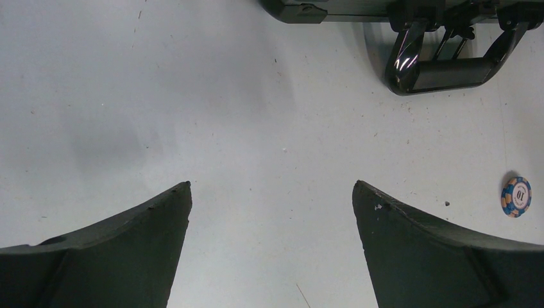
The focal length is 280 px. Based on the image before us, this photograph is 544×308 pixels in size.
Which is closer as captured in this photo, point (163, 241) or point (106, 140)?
point (163, 241)

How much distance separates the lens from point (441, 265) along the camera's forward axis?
0.07m

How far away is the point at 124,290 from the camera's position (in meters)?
0.08

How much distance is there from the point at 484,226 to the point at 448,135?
106 mm

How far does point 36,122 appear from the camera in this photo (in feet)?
0.48

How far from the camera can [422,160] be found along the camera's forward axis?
0.25 metres

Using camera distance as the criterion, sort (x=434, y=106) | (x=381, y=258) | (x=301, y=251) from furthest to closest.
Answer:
(x=434, y=106)
(x=301, y=251)
(x=381, y=258)

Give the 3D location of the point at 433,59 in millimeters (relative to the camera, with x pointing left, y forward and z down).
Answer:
(-132, 227, -78)

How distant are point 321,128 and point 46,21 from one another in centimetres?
17.7

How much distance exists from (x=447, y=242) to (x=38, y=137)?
0.620ft

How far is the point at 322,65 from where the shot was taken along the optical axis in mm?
209

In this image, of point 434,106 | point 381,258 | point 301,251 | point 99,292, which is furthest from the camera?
point 434,106

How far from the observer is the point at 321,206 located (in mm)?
209

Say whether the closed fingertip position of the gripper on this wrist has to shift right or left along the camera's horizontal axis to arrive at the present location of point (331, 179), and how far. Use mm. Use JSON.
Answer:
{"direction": "right", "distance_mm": 46}

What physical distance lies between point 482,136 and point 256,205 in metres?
0.24

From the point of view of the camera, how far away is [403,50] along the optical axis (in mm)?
198

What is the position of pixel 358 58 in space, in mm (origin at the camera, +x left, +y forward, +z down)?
(-68, 222, -77)

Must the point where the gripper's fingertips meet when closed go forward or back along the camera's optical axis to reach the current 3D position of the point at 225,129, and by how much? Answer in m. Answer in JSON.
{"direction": "forward", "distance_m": 0.033}

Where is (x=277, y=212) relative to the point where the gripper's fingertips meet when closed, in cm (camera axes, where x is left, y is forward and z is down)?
(-0.4, 4.6, 2.2)

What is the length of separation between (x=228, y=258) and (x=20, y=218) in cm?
11.6

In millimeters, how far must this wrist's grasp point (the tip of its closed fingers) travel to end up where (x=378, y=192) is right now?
56

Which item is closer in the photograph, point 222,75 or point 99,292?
point 99,292

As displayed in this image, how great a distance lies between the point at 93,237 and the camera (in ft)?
0.25

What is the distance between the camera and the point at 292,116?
0.657ft

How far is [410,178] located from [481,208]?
103 mm

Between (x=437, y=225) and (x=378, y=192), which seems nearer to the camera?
(x=437, y=225)

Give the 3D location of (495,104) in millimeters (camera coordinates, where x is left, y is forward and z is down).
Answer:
(-231, 285, -52)
